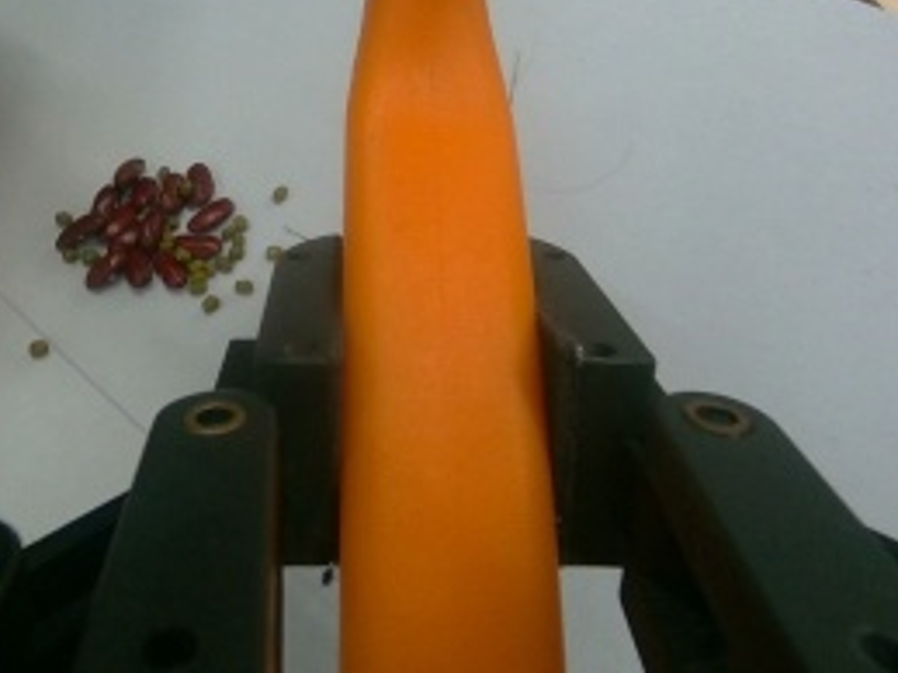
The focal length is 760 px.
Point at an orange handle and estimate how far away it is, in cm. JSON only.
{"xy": [449, 549], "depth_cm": 7.3}
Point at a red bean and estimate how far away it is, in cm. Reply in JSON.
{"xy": [213, 213], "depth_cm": 23.8}
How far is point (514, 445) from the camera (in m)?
0.08
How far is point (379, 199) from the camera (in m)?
0.10
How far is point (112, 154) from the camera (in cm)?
25.9
